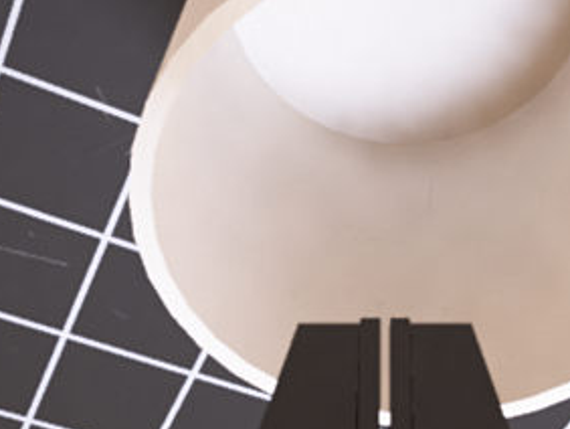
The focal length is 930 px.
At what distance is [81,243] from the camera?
10.45 inches

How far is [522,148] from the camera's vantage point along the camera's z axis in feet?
0.700

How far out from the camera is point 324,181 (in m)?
0.214

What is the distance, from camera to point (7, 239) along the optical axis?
26.6cm

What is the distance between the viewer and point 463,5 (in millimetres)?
210

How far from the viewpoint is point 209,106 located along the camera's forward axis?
0.186 m

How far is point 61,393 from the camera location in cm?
30.1

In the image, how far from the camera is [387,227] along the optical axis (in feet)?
0.677

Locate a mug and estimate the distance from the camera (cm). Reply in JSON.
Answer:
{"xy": [407, 81], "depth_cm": 22.3}
